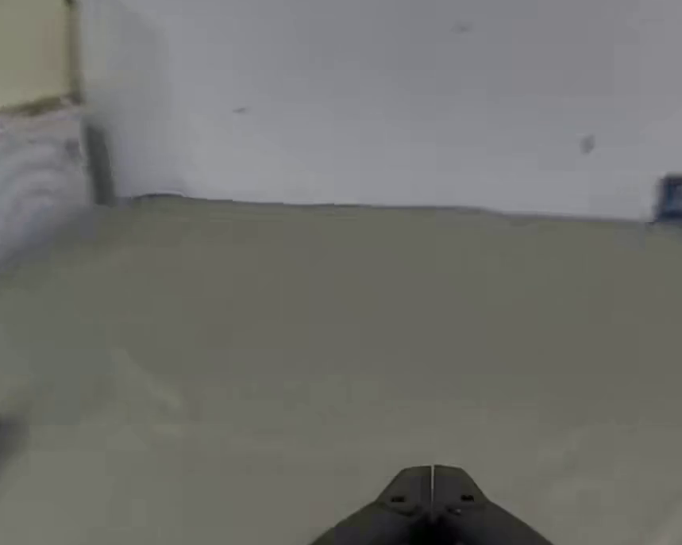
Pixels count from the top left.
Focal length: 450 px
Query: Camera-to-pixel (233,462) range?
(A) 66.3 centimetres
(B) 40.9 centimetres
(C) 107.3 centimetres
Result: B
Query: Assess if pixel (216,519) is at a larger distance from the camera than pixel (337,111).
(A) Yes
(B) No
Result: B
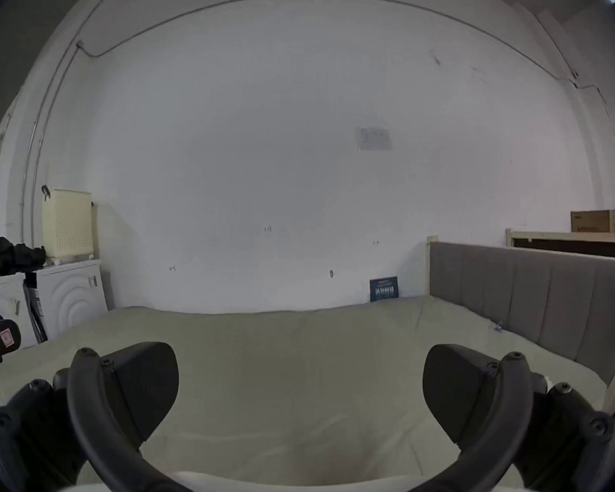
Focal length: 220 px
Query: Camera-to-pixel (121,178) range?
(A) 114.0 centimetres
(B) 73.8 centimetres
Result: A
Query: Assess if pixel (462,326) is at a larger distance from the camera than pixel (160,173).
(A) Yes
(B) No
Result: B
